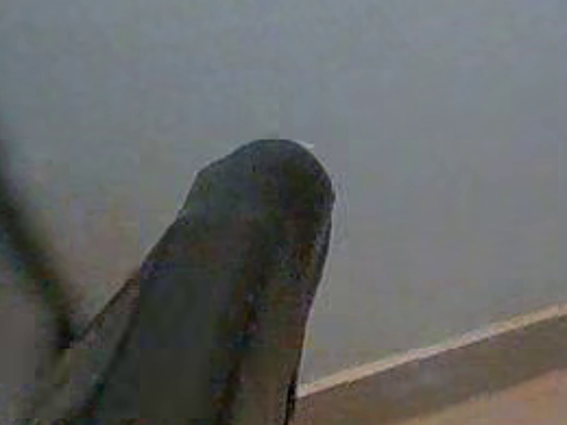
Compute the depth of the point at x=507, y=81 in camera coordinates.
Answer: 770 mm.
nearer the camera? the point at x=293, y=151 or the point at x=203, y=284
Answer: The point at x=203, y=284.
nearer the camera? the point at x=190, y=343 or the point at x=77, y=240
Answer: The point at x=190, y=343.
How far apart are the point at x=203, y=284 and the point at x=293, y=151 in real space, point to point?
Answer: 29 mm.
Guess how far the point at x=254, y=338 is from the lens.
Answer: 70 mm.
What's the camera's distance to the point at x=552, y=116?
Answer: 797 mm.
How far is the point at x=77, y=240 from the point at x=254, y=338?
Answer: 781 mm.
